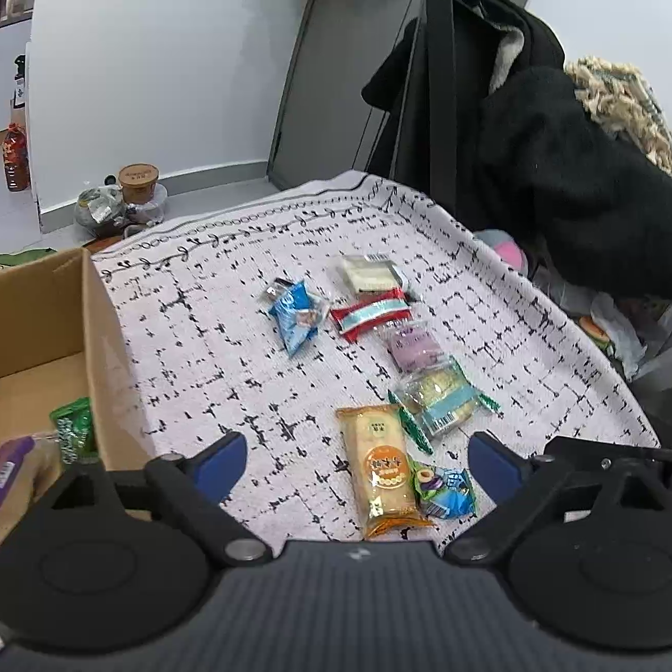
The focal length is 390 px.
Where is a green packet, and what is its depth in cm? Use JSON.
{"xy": [435, 397], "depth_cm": 29.6}
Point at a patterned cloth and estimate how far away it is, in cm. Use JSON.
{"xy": [214, 369], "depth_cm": 28.2}
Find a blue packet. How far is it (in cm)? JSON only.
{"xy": [444, 491], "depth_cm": 23.7}
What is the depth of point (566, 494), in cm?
7.8
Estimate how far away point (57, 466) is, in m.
0.191
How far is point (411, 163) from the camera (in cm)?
50.7
